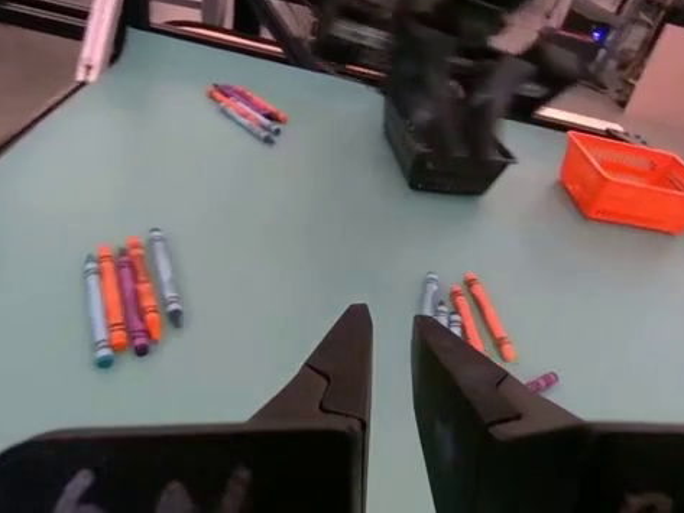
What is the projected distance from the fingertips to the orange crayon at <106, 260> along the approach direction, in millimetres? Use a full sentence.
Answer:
For the fingertips to be even with the orange crayon at <106, 260>, the arm must advance 191 mm.
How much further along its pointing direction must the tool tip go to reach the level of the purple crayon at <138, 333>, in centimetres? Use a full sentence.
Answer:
Ignoring sideways offset, the purple crayon at <138, 333> is ahead of the fingertips along the tool axis by 14.4 cm.
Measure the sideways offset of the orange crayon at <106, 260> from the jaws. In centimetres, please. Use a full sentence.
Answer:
To line the gripper up with the orange crayon at <106, 260>, it needs to move 17.5 cm to the left.
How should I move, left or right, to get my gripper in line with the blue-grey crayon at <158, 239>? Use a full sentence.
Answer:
Measured against the claw, the blue-grey crayon at <158, 239> lies left.
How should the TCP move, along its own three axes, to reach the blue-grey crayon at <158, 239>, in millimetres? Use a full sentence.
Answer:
Measured from the fingertips in the end effector's frame, the blue-grey crayon at <158, 239> lies 152 mm to the left, 52 mm down and 223 mm forward.
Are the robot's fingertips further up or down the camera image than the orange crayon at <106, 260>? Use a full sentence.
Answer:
In the camera image, the robot's fingertips appear further down.
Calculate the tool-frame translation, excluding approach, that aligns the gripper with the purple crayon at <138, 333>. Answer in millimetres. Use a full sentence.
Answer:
In the gripper's own frame, pointing the fingers straight at the purple crayon at <138, 333> calls for a shift of 138 mm to the left and 84 mm down.
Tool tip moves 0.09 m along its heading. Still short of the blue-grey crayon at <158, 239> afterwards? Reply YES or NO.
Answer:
YES.
